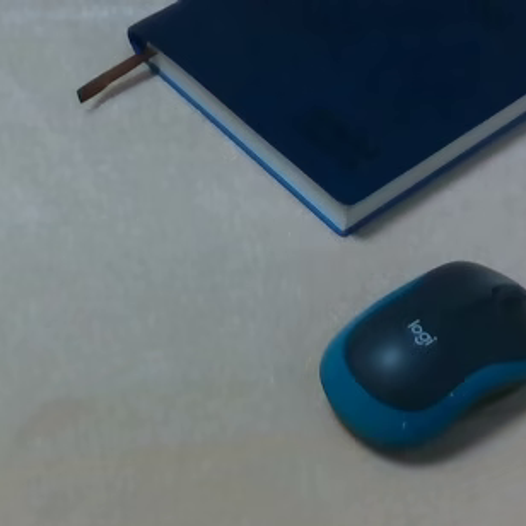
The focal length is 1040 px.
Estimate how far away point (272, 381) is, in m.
0.411
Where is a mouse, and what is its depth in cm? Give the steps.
Location: (439, 356)
Endpoints: (397, 288), (471, 412)
Size in pixels = sqrt((471 - 397)**2 + (412 - 288)**2) = 144 px
Physical size ~ 5.5 cm
Distance = focal length * physical size / size in pixels = 1040 * 5.5 / 144 = 39.7 cm
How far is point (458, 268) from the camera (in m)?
0.405
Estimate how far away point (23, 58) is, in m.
0.511
